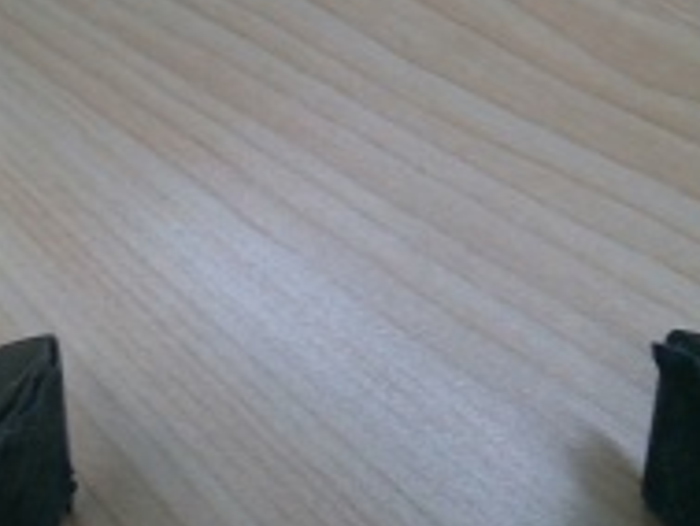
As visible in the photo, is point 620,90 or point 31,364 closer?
point 31,364

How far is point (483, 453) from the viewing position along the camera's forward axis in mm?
104

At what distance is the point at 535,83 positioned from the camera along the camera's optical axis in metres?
0.143

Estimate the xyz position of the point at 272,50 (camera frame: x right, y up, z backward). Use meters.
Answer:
(-0.014, 0.037, -0.145)

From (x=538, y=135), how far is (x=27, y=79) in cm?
8.7

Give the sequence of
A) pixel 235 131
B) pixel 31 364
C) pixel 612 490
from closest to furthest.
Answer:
pixel 31 364, pixel 612 490, pixel 235 131

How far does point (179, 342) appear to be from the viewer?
11.1cm

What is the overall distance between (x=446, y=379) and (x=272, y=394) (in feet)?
0.078

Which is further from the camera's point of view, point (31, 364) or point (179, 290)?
point (179, 290)

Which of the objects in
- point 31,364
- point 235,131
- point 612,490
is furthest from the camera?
point 235,131

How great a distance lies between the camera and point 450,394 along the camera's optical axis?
0.109m

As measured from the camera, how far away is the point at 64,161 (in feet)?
0.421

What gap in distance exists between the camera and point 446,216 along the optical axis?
4.96 inches

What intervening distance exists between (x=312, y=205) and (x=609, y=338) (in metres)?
0.047

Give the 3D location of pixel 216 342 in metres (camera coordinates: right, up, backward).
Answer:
(-0.019, -0.011, -0.111)

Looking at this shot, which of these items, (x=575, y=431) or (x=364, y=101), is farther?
(x=364, y=101)

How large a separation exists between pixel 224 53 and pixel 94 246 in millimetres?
45

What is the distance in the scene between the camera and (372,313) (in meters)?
0.115

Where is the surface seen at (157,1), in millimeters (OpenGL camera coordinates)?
(-36, 48, -151)

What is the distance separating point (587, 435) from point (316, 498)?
0.036 m

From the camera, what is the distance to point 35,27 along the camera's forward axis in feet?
0.476

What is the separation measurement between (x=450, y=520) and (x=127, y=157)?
0.246 feet

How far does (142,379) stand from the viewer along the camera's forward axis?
0.352 feet
